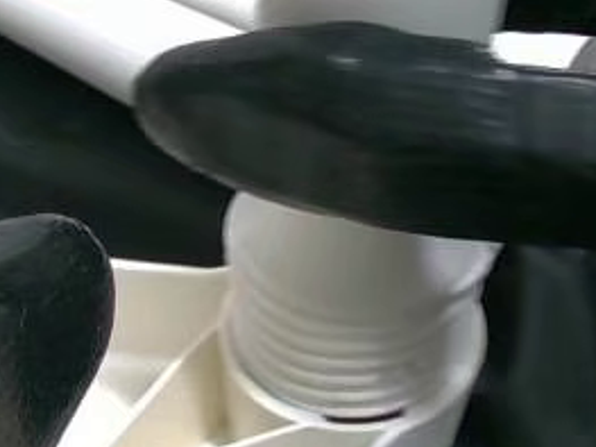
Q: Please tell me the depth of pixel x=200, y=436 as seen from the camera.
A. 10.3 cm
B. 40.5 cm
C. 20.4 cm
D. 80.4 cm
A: C.
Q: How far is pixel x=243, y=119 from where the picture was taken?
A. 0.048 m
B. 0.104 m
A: B.
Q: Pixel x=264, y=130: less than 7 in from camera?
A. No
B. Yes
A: B.
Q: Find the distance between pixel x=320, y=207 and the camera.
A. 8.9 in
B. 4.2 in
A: B.
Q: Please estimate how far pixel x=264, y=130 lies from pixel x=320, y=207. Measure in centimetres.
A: 1.1 cm.
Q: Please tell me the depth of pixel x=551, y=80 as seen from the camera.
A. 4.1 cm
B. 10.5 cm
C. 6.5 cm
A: B.
